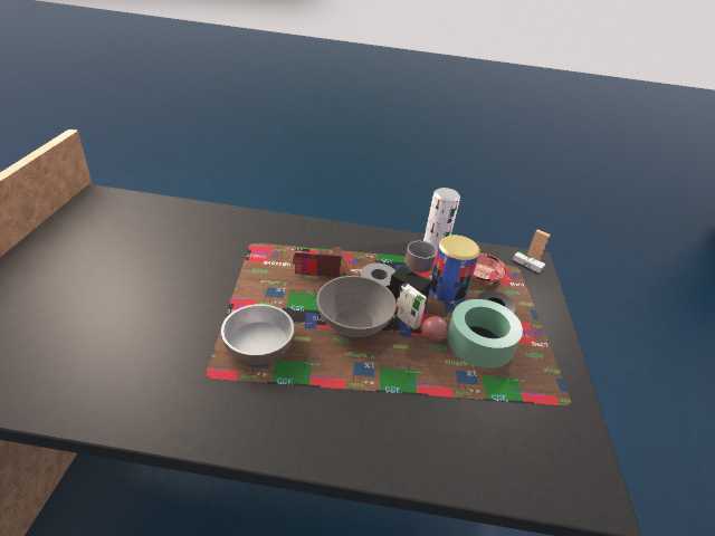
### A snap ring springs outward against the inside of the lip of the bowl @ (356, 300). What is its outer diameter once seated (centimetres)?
13 cm

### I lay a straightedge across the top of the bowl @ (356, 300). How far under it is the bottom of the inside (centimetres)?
5 cm

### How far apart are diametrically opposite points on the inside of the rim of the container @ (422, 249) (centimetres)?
6 cm

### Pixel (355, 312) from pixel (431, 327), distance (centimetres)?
14 cm

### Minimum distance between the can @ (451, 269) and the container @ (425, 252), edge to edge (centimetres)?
3 cm

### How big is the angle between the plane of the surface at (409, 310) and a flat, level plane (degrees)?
90°

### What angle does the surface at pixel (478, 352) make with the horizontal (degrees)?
90°

